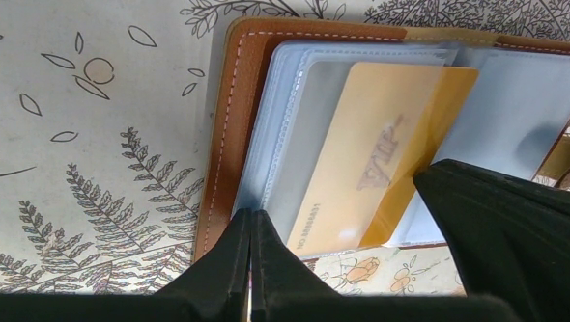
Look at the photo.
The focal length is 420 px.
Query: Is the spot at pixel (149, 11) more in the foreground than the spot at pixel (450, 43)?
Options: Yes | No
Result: Yes
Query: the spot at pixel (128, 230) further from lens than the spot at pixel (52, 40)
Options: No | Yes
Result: Yes
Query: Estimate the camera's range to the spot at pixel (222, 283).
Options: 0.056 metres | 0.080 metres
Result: 0.080 metres
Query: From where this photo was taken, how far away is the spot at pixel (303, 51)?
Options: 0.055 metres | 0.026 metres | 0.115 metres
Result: 0.115 metres
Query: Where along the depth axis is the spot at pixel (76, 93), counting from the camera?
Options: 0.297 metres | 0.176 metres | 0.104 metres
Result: 0.104 metres
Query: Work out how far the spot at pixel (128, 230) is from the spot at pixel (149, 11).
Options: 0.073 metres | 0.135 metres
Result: 0.073 metres
